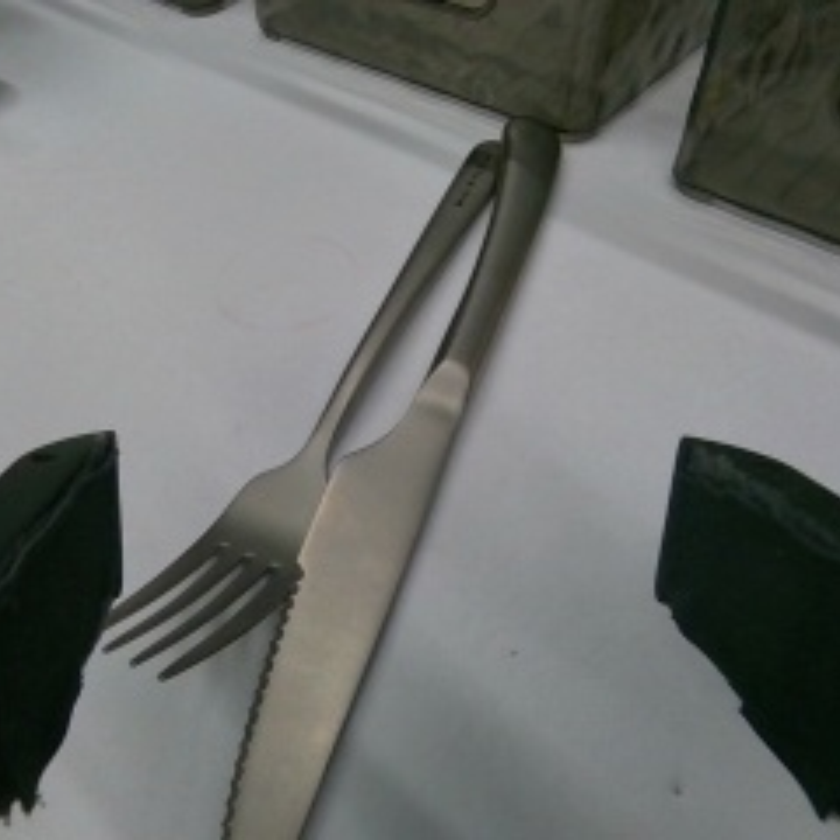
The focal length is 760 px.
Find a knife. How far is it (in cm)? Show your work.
Pixel: (383, 481)
Endpoints: (341, 465), (430, 500)
Span in pixels = √((430 − 341)² + (500 − 465)²) = 96 px
True span ≈ 2.0 cm
Distance = focal length × true span ÷ span in pixels = 760 × 2.0 ÷ 96 = 15.8 cm
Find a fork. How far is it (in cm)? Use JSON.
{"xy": [239, 558], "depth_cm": 15.4}
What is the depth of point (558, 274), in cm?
19.7
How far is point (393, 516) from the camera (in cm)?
15.7
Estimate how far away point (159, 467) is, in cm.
17.3
